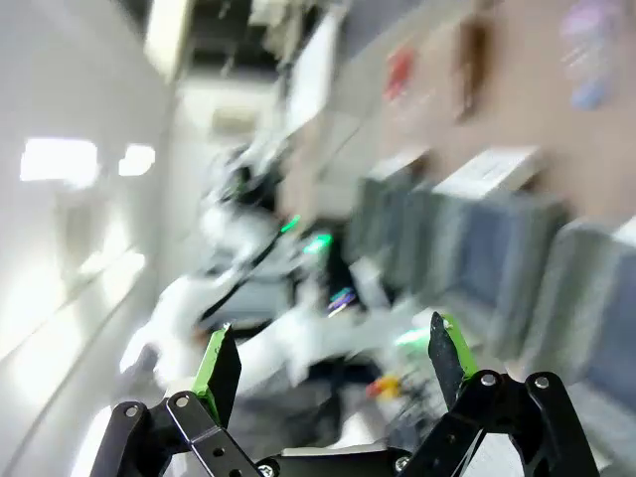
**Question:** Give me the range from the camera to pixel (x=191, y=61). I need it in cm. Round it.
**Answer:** 507 cm.

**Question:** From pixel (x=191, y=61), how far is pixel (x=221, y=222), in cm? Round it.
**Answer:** 539 cm.

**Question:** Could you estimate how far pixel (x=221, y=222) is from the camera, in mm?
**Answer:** 906 mm.

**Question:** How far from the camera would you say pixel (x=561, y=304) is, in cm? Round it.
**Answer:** 34 cm.

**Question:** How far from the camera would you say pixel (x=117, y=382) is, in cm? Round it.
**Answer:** 317 cm.

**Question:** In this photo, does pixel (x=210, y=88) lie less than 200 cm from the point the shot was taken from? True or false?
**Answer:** False.

